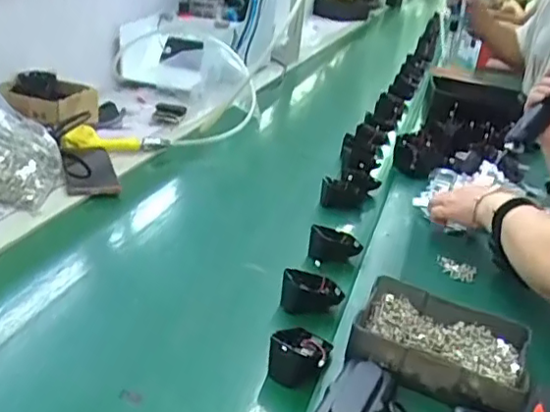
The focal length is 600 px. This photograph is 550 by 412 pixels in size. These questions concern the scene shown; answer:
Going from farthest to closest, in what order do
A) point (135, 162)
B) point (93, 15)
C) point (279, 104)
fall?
point (279, 104), point (93, 15), point (135, 162)

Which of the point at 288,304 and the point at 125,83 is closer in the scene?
the point at 288,304

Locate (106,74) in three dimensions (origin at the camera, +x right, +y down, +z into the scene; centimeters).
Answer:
(-40.4, -31.7, 143.0)

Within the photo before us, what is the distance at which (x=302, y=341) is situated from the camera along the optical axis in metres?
0.590

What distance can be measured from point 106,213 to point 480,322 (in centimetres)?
54.3

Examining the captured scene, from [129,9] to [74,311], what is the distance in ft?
3.025

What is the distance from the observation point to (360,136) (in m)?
1.273

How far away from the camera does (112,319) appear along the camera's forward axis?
0.670 meters

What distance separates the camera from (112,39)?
1.377m

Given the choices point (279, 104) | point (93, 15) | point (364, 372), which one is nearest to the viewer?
point (364, 372)

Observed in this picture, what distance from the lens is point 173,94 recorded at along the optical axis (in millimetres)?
1407

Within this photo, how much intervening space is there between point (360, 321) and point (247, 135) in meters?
0.817

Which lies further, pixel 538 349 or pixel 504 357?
pixel 538 349

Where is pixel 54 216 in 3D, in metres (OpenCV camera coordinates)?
(-0.310, 0.015, 0.835)

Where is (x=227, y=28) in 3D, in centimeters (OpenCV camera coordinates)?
(-12.3, -45.7, 154.9)

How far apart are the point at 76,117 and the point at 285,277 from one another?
564mm

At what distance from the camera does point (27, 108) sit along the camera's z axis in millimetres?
1029

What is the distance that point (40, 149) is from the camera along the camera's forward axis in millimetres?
863

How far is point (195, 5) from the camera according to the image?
66.63 inches

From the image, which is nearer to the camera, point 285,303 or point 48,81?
point 285,303

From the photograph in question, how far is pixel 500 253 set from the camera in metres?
0.763

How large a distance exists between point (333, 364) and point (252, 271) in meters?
0.179

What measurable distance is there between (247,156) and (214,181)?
12.06 inches
